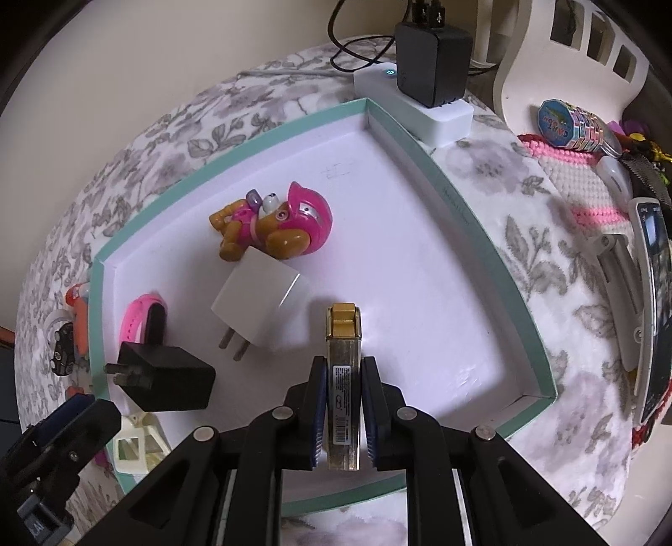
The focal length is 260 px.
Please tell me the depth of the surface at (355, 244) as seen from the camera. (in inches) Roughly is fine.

6

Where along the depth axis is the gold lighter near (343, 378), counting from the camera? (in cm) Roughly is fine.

11

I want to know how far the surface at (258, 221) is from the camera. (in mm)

133

